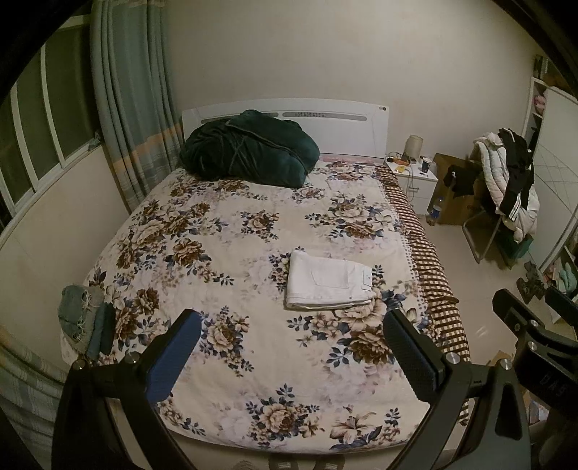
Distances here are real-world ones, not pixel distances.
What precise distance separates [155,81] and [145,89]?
139 mm

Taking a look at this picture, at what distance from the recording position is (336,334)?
2.090ft

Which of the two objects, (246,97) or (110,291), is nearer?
(110,291)

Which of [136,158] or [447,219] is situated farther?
[447,219]

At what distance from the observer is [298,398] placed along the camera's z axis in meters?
0.51

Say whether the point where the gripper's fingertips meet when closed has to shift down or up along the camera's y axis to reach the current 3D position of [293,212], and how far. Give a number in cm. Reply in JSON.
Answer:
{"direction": "up", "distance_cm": 19.0}

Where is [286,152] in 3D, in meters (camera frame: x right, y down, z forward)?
(-0.020, -0.565, 1.286)

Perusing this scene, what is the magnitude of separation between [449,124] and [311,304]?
199.1 centimetres

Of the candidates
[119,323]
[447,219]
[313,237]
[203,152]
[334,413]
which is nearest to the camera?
[334,413]

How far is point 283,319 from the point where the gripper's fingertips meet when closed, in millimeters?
589

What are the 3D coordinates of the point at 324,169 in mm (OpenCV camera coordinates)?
(240, -517, 1465)

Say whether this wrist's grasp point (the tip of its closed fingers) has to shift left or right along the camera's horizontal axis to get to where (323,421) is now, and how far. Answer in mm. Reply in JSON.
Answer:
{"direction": "right", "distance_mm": 94}

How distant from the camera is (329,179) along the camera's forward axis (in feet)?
4.41

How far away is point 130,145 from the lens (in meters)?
1.09

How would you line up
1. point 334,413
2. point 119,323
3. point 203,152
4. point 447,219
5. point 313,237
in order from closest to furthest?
point 334,413, point 119,323, point 313,237, point 203,152, point 447,219

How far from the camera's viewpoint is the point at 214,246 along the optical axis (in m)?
0.92

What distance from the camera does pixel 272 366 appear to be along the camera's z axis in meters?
0.57

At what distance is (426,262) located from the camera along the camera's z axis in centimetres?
81.7

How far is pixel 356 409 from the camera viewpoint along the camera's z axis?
48.0 centimetres

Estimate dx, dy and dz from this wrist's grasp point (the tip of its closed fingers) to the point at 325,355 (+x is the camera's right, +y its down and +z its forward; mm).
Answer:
(106, 295, 462)

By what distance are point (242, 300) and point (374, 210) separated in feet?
2.62

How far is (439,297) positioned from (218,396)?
829 mm

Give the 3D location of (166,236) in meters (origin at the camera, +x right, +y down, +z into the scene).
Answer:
(-0.602, -0.037, 0.962)

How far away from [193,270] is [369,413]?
2.639 ft

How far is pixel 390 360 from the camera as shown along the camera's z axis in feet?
1.83

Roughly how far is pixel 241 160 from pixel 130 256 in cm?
82.3

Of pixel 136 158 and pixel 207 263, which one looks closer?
pixel 207 263
